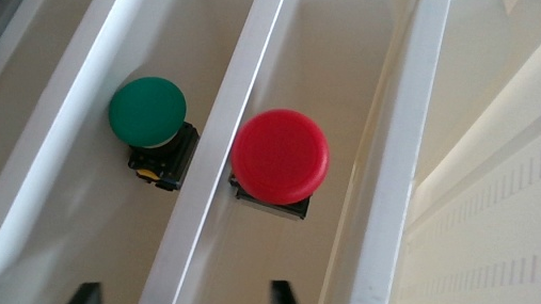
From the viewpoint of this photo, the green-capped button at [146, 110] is 20.0 cm away.
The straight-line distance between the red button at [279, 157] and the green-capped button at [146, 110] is 7.4 cm.
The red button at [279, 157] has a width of 3.7 cm.
